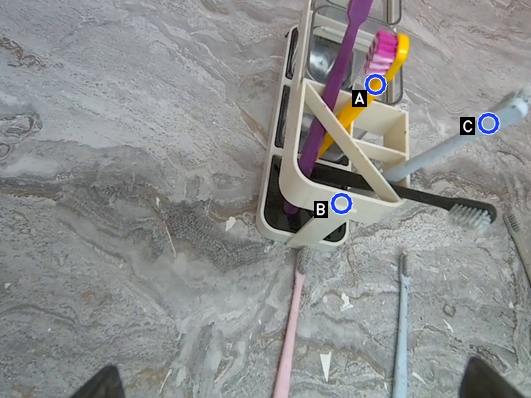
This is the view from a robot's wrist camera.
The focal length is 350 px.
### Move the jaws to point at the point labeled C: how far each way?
right by 9.3 cm; up by 3.4 cm

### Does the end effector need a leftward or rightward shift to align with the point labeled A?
right

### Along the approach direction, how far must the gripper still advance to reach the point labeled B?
12.8 cm

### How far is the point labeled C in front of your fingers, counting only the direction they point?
9.6 cm

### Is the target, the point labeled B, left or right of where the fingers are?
right

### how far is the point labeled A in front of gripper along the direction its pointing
12.3 cm

